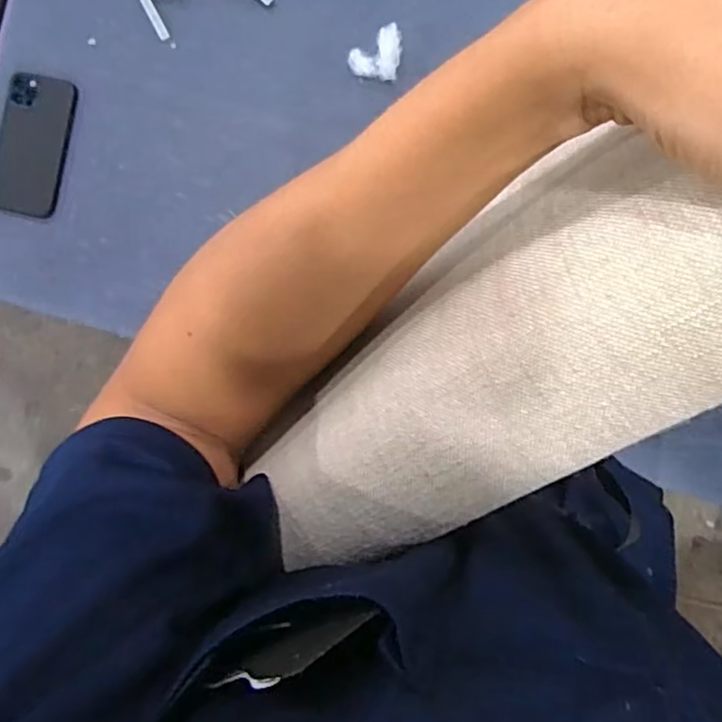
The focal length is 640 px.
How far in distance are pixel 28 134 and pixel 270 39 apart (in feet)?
0.914

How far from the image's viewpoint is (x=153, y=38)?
63.8cm

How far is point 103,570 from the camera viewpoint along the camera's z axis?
22.0 centimetres

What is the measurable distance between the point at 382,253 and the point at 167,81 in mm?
532

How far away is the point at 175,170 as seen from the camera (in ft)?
2.161

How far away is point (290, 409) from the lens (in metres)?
0.299

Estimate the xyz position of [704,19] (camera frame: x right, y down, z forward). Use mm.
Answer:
(83, -84, 143)

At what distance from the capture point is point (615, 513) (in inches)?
19.69

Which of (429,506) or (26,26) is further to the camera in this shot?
(26,26)

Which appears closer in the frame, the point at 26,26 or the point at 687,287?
the point at 687,287

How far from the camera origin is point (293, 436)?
294 mm

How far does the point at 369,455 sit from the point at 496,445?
0.052 metres

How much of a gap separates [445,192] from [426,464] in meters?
0.101

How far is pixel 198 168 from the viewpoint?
0.654 meters

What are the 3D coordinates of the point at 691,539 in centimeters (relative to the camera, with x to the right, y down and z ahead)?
(73.9, 38.3, 146.9)

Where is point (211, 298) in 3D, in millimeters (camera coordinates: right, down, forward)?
(-60, -27, 253)

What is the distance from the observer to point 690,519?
57.83 inches

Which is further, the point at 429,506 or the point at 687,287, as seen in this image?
the point at 429,506

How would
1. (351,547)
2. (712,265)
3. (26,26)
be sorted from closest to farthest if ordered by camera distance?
(712,265), (351,547), (26,26)

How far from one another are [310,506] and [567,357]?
0.428ft

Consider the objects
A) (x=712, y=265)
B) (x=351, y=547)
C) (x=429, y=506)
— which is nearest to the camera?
(x=712, y=265)

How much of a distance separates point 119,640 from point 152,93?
59.8 centimetres

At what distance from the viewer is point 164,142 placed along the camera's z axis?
2.154 feet
